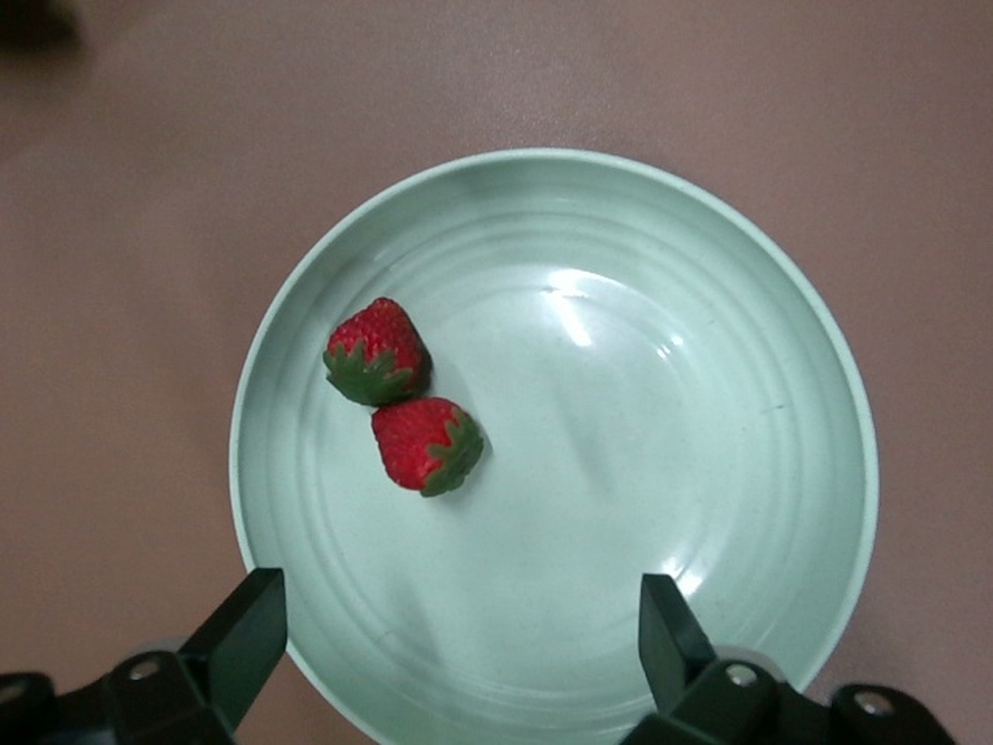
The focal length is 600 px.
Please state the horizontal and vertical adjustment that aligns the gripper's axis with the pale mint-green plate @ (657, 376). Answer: Right by 6.1 centimeters; up by 6.0 centimeters
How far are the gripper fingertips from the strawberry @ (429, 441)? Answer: 4.9 centimeters
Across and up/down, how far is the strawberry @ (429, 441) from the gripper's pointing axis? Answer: Left by 1.2 centimeters; up by 4.1 centimeters
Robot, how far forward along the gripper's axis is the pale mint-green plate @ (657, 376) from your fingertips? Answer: 3.7 centimeters
